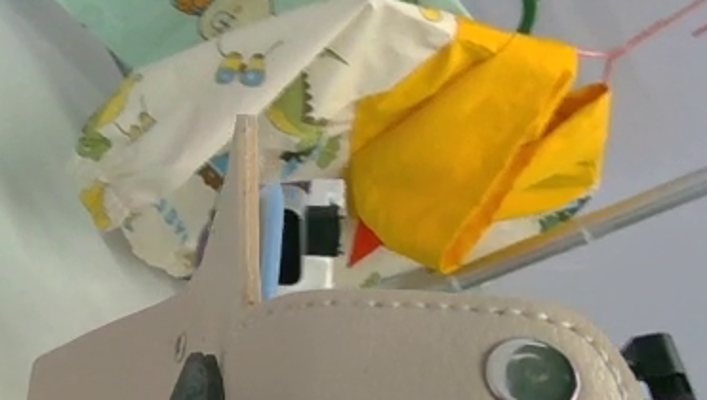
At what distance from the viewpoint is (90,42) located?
872 mm

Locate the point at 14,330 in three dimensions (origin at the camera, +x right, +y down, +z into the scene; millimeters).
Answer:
(-265, 102, 612)

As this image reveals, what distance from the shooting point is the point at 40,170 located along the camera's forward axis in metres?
0.717

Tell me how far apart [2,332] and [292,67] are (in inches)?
12.03

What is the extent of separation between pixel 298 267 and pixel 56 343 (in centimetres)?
35.8

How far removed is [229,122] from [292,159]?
0.263 feet

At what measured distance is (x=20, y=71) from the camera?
0.754m

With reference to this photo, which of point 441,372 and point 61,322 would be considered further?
point 61,322

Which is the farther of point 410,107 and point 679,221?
point 679,221

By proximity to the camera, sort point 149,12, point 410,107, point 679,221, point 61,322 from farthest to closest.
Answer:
point 679,221
point 149,12
point 61,322
point 410,107

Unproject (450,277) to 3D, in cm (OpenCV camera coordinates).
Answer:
(8.2, 6.8, 73.0)

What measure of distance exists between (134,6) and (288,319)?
0.695 m

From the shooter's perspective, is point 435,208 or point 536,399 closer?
point 536,399

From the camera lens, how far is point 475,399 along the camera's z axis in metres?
0.088

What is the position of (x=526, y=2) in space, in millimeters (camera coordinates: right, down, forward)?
(145, -167, 741)

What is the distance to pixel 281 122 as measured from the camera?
585 millimetres

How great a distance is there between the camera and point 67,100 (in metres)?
0.794

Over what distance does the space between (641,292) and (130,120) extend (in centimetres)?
57.0

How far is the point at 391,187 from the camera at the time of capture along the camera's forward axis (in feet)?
2.158

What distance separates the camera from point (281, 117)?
22.90 inches

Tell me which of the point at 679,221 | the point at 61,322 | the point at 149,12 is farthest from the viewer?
the point at 679,221

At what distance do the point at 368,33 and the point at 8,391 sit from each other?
1.202ft

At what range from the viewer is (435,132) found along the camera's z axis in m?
0.622
